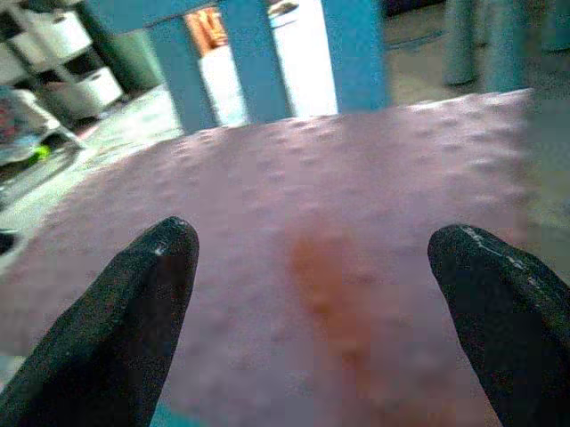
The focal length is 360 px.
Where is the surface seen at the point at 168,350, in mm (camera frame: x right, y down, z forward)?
(-27, 32, 82)

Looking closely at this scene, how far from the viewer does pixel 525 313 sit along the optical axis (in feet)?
0.22

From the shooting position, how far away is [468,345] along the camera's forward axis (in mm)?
89

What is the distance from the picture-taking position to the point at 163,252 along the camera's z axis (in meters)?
0.08

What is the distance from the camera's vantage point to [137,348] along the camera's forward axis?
0.07 meters

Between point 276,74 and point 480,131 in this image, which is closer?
point 480,131

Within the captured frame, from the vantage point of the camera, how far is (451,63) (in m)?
0.94

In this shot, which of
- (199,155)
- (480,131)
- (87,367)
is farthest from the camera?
(199,155)

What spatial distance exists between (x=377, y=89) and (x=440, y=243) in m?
0.24

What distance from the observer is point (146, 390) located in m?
0.07

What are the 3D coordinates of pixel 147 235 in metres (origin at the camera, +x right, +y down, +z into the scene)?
(-0.033, 0.006, 0.085)

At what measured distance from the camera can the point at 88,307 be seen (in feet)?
0.21

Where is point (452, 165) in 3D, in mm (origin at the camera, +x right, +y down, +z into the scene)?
(87, -23, 190)

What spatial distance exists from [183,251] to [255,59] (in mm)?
301

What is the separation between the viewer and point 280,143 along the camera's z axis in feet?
0.90

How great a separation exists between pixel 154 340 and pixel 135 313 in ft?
0.04

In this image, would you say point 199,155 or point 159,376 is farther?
point 199,155

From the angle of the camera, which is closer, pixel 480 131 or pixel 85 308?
pixel 85 308

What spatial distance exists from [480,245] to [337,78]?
0.26 metres

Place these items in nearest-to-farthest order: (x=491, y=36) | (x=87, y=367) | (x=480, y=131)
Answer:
(x=87, y=367) → (x=480, y=131) → (x=491, y=36)

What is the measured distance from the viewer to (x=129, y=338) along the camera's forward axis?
0.07 m

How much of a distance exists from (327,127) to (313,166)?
58 millimetres

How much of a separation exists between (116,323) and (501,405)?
77mm
